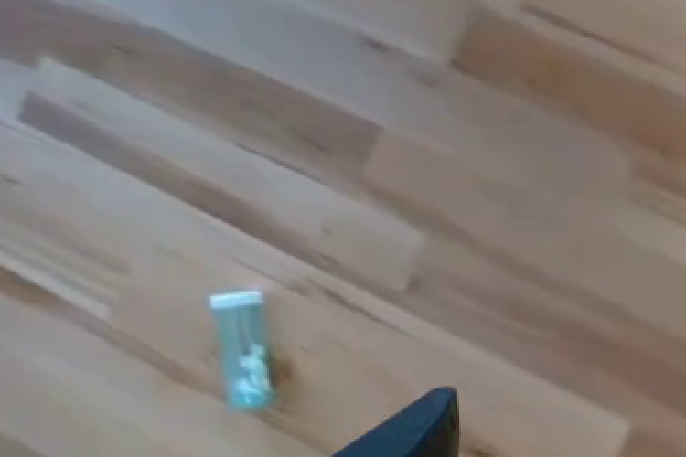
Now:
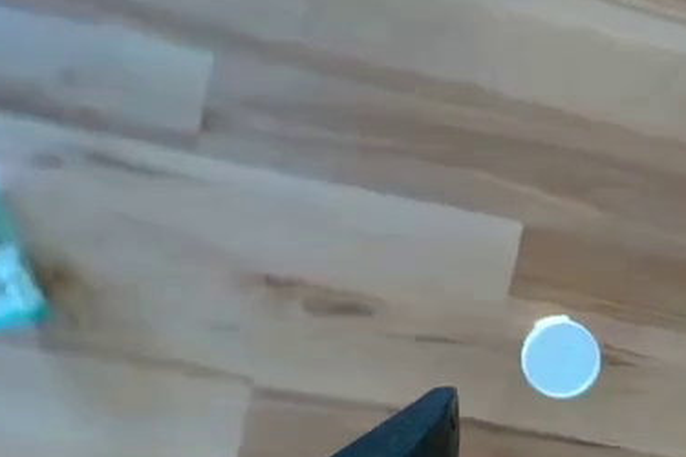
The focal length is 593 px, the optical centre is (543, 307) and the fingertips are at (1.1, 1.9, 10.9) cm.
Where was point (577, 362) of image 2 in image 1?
out of view
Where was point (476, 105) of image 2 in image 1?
[618, 320]
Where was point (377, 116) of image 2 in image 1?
[537, 310]
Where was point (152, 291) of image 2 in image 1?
[343, 401]
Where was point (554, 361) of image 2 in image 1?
out of view
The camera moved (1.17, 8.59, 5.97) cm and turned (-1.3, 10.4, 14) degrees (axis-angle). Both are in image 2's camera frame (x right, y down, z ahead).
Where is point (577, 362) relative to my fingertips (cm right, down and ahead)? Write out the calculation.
In image 1: out of view, so can't triangulate
Depth ≈ 20.1 cm
Right of the camera = (x - centre x) * depth / focal length = (577 - 543) * 20.1 / 593 = 1.2 cm
Down from the camera = (y - centre y) * depth / focal length = (362 - 307) * 20.1 / 593 = 1.9 cm
Offset = (right, down, depth) - fingertips = (1.2, 1.9, 20.1) - (1.1, 1.9, 10.9) = (0.1, 0.0, 9.2) cm
Is that point where the fingertips would close? no
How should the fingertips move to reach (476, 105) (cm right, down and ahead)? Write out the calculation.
In image 1: (618, 320)
Lens distortion: small
Without the rotation = (618, 320) rotated by (1.3, -10.4, -14) degrees = (510, 301)
Disparity in y = 301 - 105 = 196 px
Pixels from centre = 301 - 307 = -6 px
Depth = (focal length * move down - pixels from centre * move ahead) / disparity = (593 * 8.59 - (-6) * 5.97) / 196 = (5093.87 - (-35.82)) / 196 = 5129.69 / 196 = 26.2 cm
Right of the camera = (x - centre x) * depth / focal length = (476 - 543) * 26.2 / 593 = -3.0 cm
Down from the camera = (y - centre y) * depth / focal length = (105 - 307) * 26.2 / 593 = -8.9 cm
Offset = (right, down, depth) - fingertips = (-3.0, -8.9, 26.2) - (1.1, 1.9, 10.9) = (-4.1, -10.8, 15.3) cm
Is that point where the fingertips would close? no
